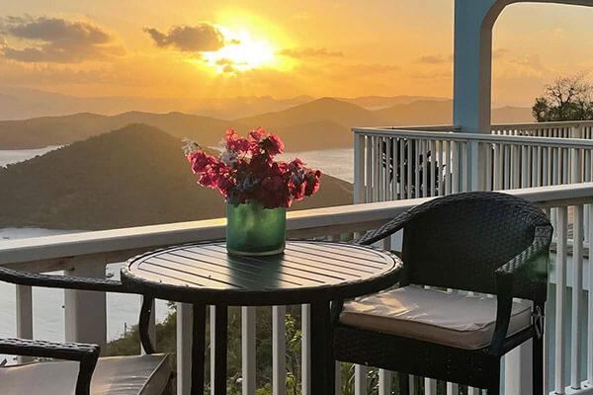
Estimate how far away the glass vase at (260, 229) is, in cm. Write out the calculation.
Endpoints: (226, 229), (286, 229)
Physical size ≈ 14.3 cm
Size in pixels = 286 - 226 = 60 px
Focal length ≈ 960 px
Distance = focal length × physical size / size in pixels = 960 × 14.3 / 60 = 228.8 cm
